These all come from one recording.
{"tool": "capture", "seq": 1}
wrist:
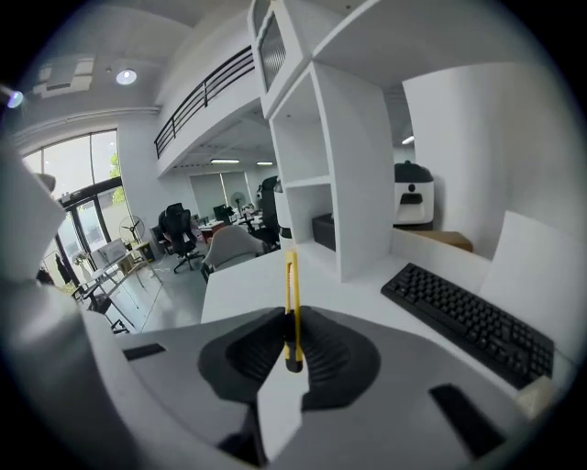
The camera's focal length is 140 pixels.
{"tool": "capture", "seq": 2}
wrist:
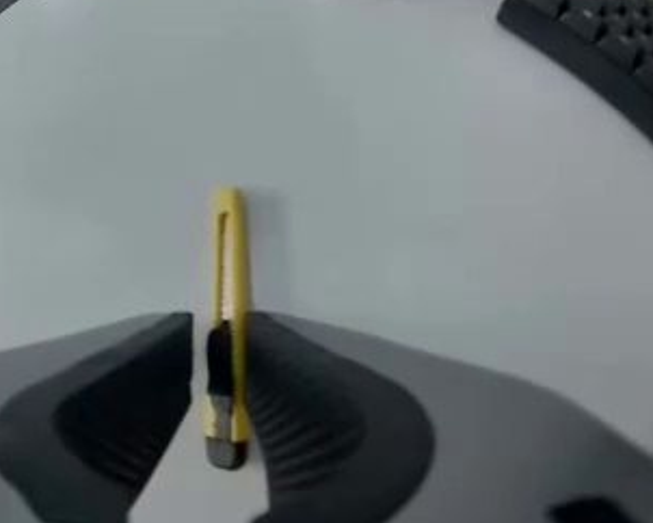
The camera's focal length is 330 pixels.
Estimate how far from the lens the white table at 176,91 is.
5.6 inches
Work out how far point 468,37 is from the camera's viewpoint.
6.0 inches
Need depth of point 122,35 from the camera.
6.0 inches
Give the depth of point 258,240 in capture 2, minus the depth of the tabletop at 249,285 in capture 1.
-10.3 inches
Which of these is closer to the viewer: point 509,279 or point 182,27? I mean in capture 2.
point 509,279
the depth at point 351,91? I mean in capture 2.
5.6 inches
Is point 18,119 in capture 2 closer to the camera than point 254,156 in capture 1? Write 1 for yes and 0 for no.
1
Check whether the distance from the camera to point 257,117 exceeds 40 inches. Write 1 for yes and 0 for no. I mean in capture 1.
1
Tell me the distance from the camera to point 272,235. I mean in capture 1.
68.7 inches
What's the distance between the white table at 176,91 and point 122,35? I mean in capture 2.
3.2 inches
